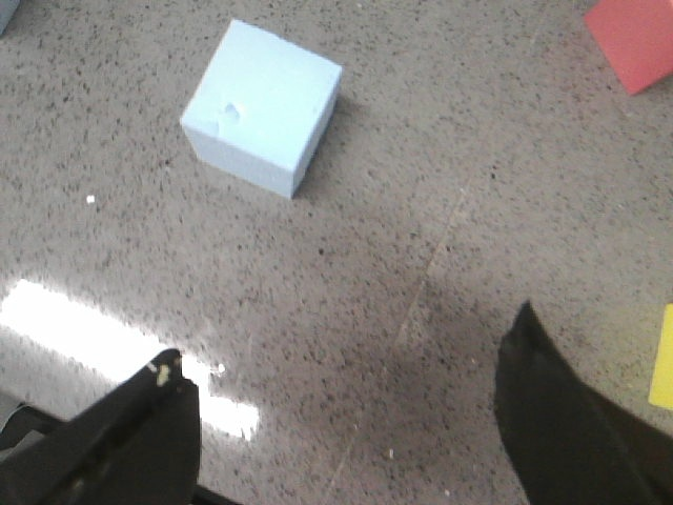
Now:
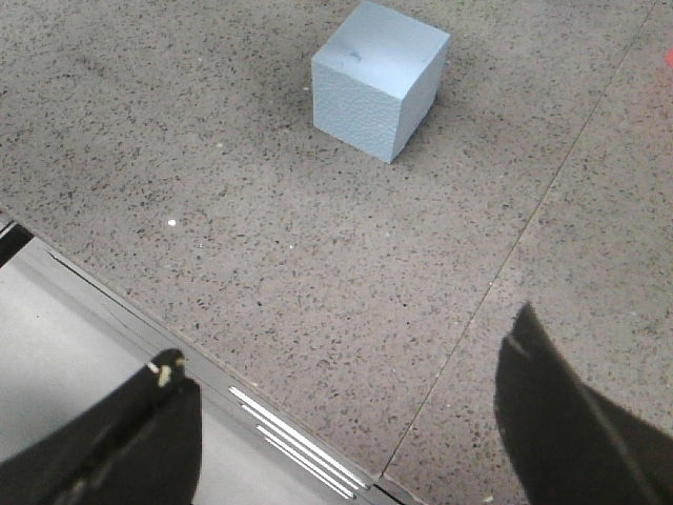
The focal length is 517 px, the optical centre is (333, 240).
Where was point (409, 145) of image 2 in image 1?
[310, 172]
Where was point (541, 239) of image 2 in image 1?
[447, 268]
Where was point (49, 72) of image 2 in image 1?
out of view
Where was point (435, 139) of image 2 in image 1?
[338, 160]
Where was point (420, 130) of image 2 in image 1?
[320, 151]
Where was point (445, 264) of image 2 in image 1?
[356, 311]
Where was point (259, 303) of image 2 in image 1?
hidden
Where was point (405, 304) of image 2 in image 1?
[319, 361]
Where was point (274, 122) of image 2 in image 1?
[151, 158]
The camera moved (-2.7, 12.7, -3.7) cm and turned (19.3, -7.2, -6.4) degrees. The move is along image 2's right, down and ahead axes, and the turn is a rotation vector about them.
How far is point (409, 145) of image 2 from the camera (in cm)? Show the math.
Match in image 1: (310, 172)
Lens distortion: small
With the camera's turn undone = (310, 172) rotated by (-19.3, 7.2, 6.4) degrees = (374, 350)
Disparity in y = 350 - 145 = 205 px
Pixels from centre = 350 - 240 = 110 px
Depth = (focal length × move down - pixels from centre × move ahead) / disparity = (517 × 12.7 - 110 × (-3.7)) / 205 = (6565.9 - (-407)) / 205 = 6972.9 / 205 = 34.0 cm
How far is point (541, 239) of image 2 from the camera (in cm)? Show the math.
Match in image 1: (447, 268)
Lens distortion: small
With the camera's turn undone = (447, 268) rotated by (-19.3, 7.2, 6.4) degrees = (516, 477)
Disparity in y = 477 - 239 = 238 px
Pixels from centre = 477 - 240 = 237 px
Depth = (focal length × move down - pixels from centre × move ahead) / disparity = (517 × 12.7 - 237 × (-3.7)) / 238 = (6565.9 - (-876.9)) / 238 = 7442.8 / 238 = 31.3 cm
